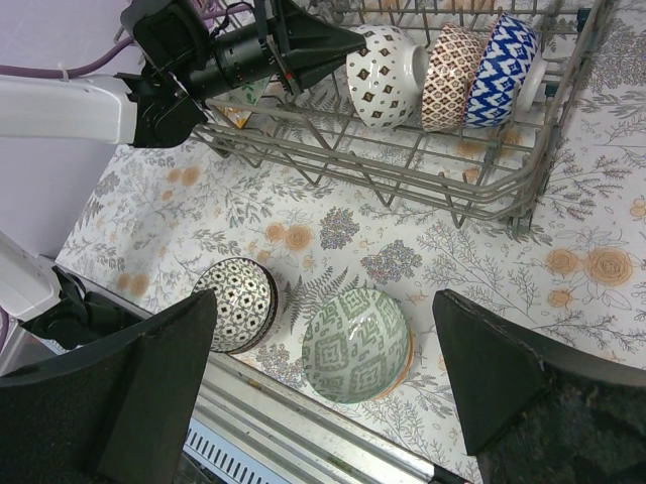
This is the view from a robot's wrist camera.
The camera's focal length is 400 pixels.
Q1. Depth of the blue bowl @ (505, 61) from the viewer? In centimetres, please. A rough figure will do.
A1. I'd estimate 36 cm.

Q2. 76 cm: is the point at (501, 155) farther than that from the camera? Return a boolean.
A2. False

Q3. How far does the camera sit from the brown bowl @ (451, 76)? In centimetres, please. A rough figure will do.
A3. The camera is 39 cm from the brown bowl @ (451, 76).

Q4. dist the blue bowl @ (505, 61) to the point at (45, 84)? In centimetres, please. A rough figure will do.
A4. Somewhere around 42 cm.

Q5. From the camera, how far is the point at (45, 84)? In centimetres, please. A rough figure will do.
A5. The point at (45, 84) sits about 36 cm away.

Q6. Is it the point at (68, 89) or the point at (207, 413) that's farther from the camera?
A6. My answer is the point at (207, 413).

